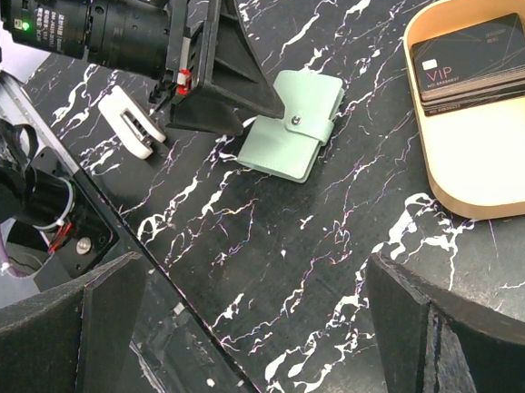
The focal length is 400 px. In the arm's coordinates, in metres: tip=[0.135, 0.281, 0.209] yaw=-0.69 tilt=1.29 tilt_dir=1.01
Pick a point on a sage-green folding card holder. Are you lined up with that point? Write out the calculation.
Sage-green folding card holder: pixel (285, 142)
Going straight down, the gripper lands at: (353, 321)
Gap right in the picture ≈ -0.045 m
Gap up in the picture ≈ 0.163 m
Picture right, in the arm's axes = (cos(yaw), sin(yaw)) = (cos(-0.69), sin(-0.69)) = (0.771, -0.637)
Picture up, in the arm's axes = (-sin(yaw), cos(yaw)) = (0.637, 0.771)
Move = gap right × picture right + gap up × picture up = -0.045 × (0.771, -0.637) + 0.163 × (0.637, 0.771) = (0.069, 0.154) m
Target = tip + move = (0.135, 0.281) + (0.069, 0.154) = (0.204, 0.435) m
Distance to move = √(0.069² + 0.154²) = 0.169 m
Lined up (within 0.02 m)? 0.169 ≥ 0.02, so no
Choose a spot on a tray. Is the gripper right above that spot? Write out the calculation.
Tray: pixel (507, 148)
Going straight down, the gripper lands at: (353, 321)
Gap right in the picture ≈ 0.136 m
Gap up in the picture ≈ 0.127 m
Picture right, in the arm's axes = (cos(yaw), sin(yaw)) = (cos(-0.69), sin(-0.69)) = (0.771, -0.637)
Picture up, in the arm's axes = (-sin(yaw), cos(yaw)) = (0.637, 0.771)
Move = gap right × picture right + gap up × picture up = 0.136 × (0.771, -0.637) + 0.127 × (0.637, 0.771) = (0.186, 0.011) m
Target = tip + move = (0.135, 0.281) + (0.186, 0.011) = (0.321, 0.292) m
Distance to move = √(0.186² + 0.011²) = 0.186 m
Lined up (within 0.02 m)? 0.186 ≥ 0.02, so no
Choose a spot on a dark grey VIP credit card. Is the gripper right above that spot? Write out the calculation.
Dark grey VIP credit card: pixel (486, 50)
Going straight down, the gripper lands at: (353, 321)
Gap right in the picture ≈ 0.134 m
Gap up in the picture ≈ 0.208 m
Picture right, in the arm's axes = (cos(yaw), sin(yaw)) = (cos(-0.69), sin(-0.69)) = (0.771, -0.637)
Picture up, in the arm's axes = (-sin(yaw), cos(yaw)) = (0.637, 0.771)
Move = gap right × picture right + gap up × picture up = 0.134 × (0.771, -0.637) + 0.208 × (0.637, 0.771) = (0.236, 0.075) m
Target = tip + move = (0.135, 0.281) + (0.236, 0.075) = (0.371, 0.356) m
Distance to move = √(0.236² + 0.075²) = 0.248 m
Lined up (within 0.02 m)? 0.248 ≥ 0.02, so no
